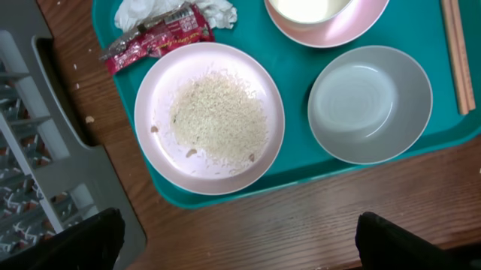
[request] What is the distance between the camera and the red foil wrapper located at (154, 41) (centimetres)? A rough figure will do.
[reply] About 28cm
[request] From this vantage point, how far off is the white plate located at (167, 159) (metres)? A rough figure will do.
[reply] About 0.33m
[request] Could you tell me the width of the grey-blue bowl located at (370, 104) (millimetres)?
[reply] About 120mm
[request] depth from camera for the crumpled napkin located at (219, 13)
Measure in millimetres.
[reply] About 273mm
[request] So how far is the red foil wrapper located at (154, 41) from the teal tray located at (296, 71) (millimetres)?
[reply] About 169mm
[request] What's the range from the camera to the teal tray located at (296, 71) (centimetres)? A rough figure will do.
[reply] About 29cm
